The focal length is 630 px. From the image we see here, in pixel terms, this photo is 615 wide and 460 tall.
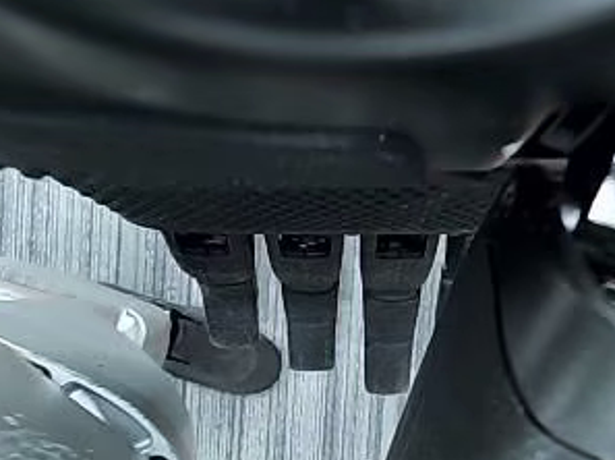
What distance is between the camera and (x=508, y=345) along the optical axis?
0.056 metres

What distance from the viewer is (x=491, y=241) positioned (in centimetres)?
6.1

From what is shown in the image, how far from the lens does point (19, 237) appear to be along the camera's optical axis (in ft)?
1.873

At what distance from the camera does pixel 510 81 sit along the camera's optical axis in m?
0.056

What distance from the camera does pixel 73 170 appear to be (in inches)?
2.98

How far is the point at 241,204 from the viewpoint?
9.0cm

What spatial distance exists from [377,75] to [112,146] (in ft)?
0.097

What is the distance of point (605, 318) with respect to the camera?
1.95 inches

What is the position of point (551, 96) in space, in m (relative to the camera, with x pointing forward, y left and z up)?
(0.056, -0.022, 0.012)

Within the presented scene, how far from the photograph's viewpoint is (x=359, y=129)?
0.211ft

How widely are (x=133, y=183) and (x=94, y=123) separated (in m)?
0.012

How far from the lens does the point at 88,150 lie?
0.071 m

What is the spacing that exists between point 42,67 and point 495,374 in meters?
0.050

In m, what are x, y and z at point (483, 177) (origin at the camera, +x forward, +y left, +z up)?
(0.072, -0.020, 0.006)

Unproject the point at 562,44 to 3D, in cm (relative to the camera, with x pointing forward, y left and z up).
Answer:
(5.3, -2.1, 1.5)

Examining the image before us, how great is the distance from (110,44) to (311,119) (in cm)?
1.9

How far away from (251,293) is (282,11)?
0.105m
